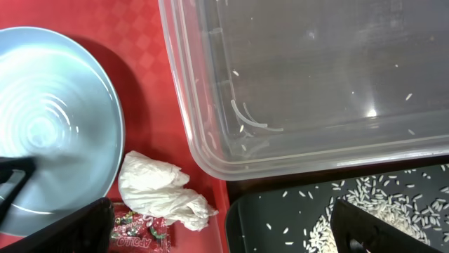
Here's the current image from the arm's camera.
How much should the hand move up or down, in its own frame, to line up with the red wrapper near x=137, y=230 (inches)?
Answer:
It's 4.0 in down.
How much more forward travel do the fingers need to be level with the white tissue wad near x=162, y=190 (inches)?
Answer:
Something like 2.9 in.
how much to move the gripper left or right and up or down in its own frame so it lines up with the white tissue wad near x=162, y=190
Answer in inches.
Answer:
Move the gripper 1.9 in left and 2.1 in down.
